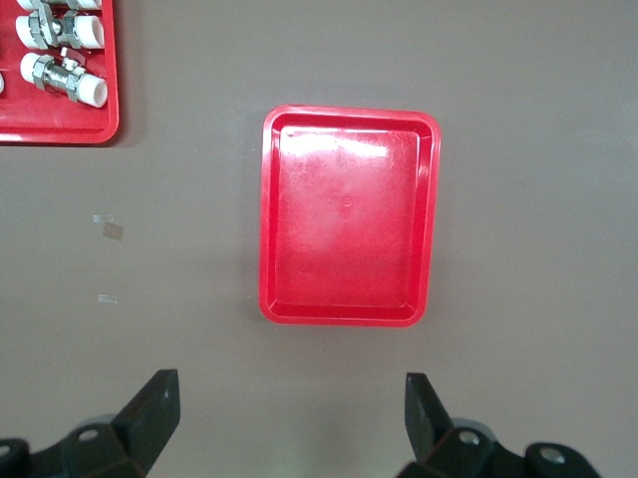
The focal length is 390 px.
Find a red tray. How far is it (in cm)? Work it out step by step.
Location: (349, 174)
Edge pixels: (343, 324), (353, 109)
Apparent span = √((353 - 343)² + (324 - 109)²) = 215 px
Real span ≈ 32.7 cm
Depth = focal length × real span / apparent span = 390 × 32.7 / 215 = 59.3 cm
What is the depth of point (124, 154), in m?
0.593
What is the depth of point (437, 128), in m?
0.568
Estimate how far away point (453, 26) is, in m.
0.578
